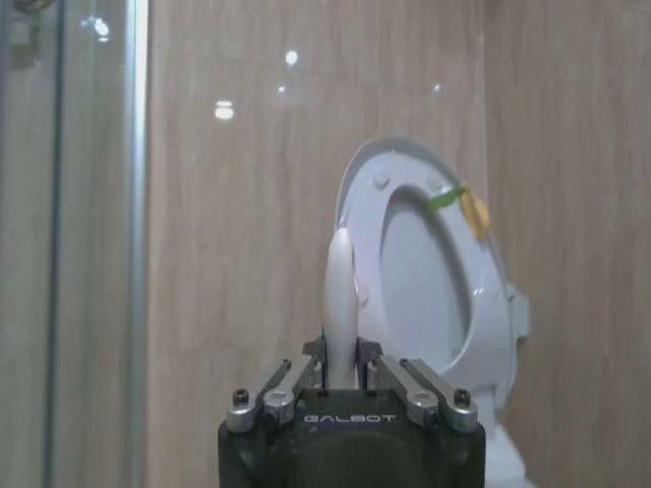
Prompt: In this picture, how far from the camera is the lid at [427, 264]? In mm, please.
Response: around 745 millimeters

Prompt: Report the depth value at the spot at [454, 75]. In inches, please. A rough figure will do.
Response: around 43 inches

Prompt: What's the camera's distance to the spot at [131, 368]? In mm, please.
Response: around 762 millimeters

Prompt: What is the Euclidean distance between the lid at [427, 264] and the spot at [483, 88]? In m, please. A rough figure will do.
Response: around 0.65 meters

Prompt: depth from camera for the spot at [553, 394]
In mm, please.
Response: around 900 millimeters

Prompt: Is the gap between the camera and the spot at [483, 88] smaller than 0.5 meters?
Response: no

